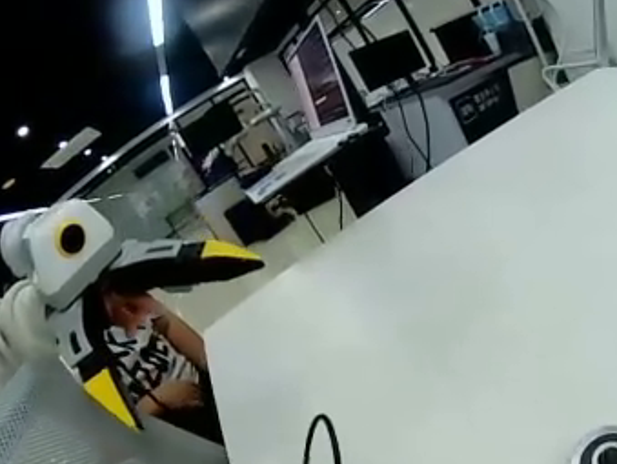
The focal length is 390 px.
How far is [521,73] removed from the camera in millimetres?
1980

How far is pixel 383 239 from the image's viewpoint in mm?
507

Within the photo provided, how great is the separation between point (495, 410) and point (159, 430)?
25.8 centimetres

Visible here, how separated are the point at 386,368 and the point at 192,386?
2.303ft

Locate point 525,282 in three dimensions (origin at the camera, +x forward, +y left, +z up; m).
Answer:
(0.278, -0.177, -0.036)

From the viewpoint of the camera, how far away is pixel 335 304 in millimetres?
419

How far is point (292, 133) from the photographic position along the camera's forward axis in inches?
192.24

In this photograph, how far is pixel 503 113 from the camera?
80.58 inches

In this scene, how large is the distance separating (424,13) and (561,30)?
7.123ft

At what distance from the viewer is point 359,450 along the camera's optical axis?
22.2 cm

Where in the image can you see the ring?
(323, 443)

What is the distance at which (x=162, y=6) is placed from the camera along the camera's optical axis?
8.935 ft

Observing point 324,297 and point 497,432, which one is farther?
point 324,297

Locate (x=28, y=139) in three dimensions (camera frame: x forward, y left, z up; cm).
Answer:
(355.6, 324.1, 122.7)

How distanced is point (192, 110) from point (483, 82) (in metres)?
4.37

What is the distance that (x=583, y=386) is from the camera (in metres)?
0.17

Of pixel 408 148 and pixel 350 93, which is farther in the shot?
pixel 408 148

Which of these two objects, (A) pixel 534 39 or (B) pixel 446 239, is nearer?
(B) pixel 446 239
